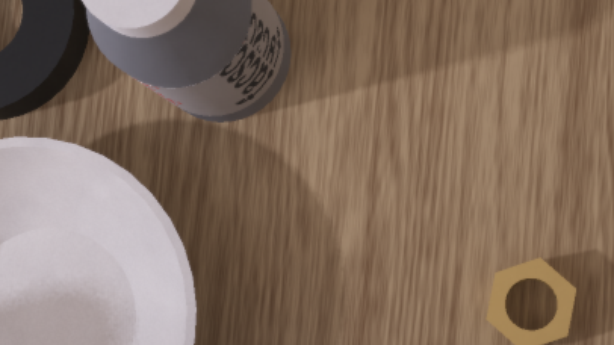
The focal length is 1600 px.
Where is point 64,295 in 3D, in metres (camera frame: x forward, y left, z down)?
(0.529, 0.080, 0.040)

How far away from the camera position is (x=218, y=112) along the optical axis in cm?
51.0

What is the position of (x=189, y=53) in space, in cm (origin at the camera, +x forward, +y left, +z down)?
(44.1, 3.2, -3.3)

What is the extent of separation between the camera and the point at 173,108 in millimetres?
534

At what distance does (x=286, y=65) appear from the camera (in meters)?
0.53

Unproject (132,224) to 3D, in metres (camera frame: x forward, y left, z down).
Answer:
(0.516, 0.056, 0.017)

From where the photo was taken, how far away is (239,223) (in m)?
0.53

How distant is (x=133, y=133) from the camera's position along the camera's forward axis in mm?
535

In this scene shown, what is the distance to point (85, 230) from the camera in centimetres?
52.9

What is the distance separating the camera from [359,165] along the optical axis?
0.52m

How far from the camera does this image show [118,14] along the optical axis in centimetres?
41.6

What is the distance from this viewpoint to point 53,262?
0.53 meters
